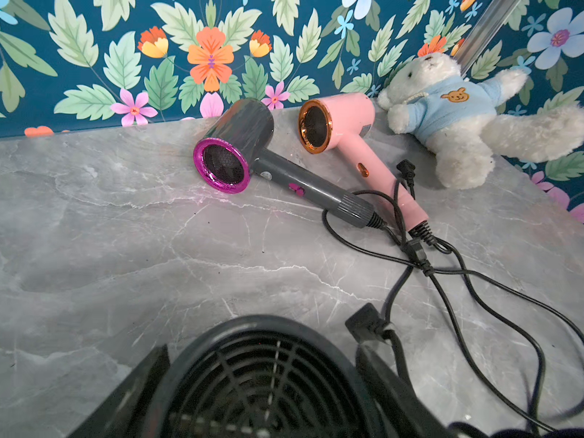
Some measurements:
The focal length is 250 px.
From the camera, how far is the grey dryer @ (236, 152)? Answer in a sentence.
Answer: The depth is 26.9 cm.
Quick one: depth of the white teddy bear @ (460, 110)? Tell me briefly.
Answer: Estimated at 44.8 cm.
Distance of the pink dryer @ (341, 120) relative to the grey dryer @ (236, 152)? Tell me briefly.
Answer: Around 18.1 cm.
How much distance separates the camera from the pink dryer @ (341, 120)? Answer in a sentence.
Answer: I'd estimate 37.1 cm.
